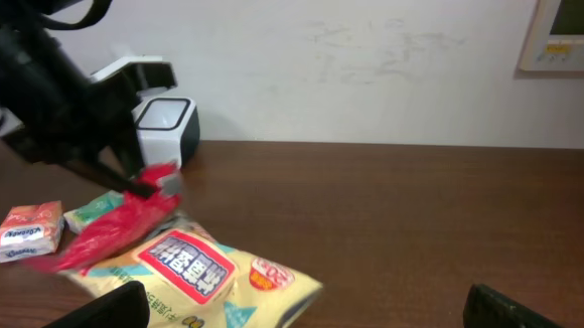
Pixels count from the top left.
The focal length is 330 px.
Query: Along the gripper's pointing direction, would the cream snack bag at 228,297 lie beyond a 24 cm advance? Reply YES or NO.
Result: NO
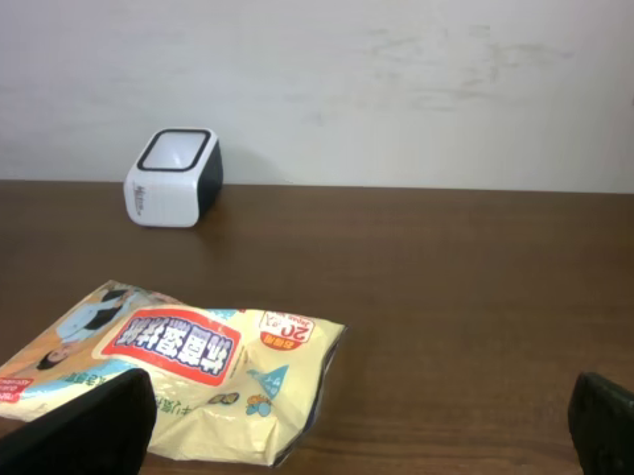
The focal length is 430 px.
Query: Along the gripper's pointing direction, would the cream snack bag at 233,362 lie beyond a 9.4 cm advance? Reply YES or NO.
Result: YES
